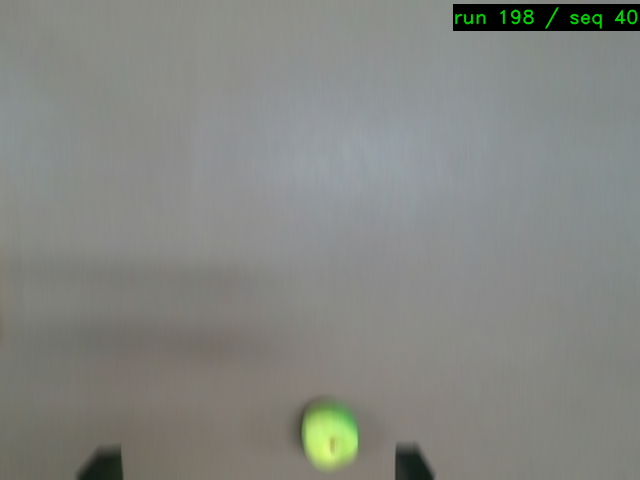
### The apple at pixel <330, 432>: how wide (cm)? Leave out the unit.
7.9

